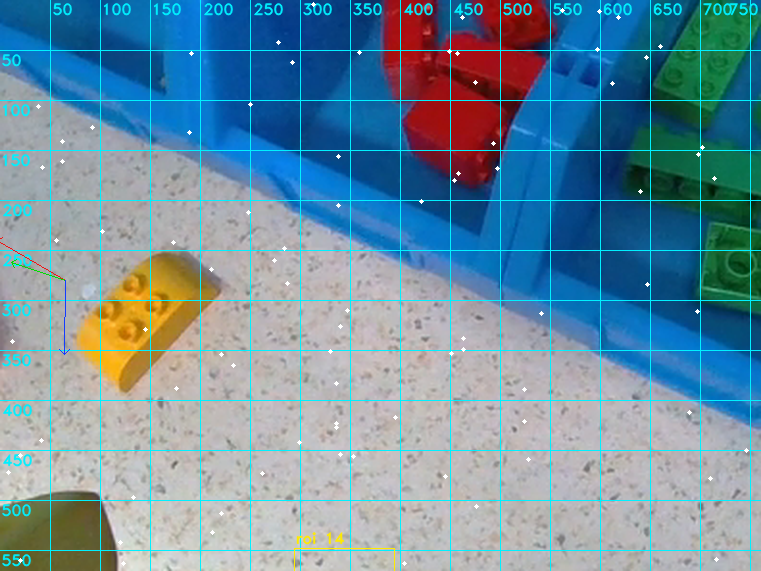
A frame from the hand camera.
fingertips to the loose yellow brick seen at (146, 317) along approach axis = 22.2 cm
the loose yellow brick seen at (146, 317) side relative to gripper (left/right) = left
